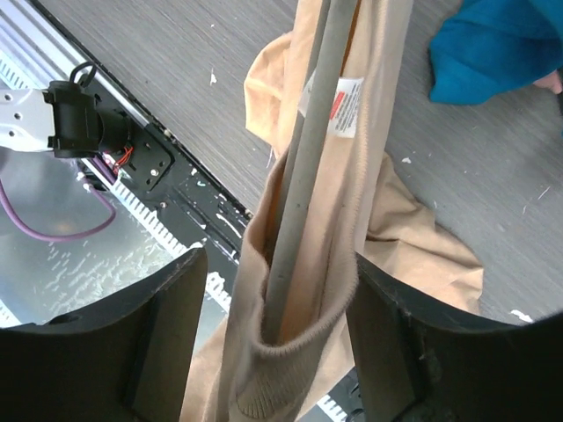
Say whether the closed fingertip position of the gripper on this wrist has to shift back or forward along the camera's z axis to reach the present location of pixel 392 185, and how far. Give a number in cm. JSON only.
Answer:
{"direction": "forward", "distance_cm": 27.6}

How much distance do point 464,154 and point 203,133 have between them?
34.0cm

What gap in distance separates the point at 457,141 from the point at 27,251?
2.317 feet

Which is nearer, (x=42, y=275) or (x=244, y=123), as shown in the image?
(x=244, y=123)

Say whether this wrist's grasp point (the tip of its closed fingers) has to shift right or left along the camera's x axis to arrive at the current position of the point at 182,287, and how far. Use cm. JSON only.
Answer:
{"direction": "left", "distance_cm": 2.9}

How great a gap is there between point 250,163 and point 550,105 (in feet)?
1.17

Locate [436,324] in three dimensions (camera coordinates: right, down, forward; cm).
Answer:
(3.2, 2.2, 6.8)

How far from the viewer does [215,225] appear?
0.50 metres

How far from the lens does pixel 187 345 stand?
121 mm

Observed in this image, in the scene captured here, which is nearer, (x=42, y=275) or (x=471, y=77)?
(x=471, y=77)

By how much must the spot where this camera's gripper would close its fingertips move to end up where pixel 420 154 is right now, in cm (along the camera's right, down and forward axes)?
(17.7, -9.2, 26.9)

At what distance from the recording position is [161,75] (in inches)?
19.57

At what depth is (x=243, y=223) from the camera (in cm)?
49.3

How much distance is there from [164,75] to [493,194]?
46.2 centimetres

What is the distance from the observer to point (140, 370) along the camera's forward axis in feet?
0.26

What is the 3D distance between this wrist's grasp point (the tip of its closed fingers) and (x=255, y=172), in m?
0.34

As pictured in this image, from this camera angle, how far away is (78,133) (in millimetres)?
399

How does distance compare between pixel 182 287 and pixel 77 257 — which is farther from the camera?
pixel 77 257

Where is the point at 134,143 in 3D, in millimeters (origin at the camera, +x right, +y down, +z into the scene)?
(-213, -106, 513)

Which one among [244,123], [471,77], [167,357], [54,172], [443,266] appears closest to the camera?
[167,357]

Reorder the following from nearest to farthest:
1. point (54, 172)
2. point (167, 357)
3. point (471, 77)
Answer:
point (167, 357)
point (471, 77)
point (54, 172)

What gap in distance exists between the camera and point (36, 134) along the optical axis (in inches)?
14.26

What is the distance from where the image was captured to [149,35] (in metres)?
0.49

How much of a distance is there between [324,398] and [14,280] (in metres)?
0.58

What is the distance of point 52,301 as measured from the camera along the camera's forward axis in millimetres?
609

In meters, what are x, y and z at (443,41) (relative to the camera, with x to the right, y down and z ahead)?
(0.182, -0.189, 0.373)

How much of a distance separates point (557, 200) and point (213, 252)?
43.5cm
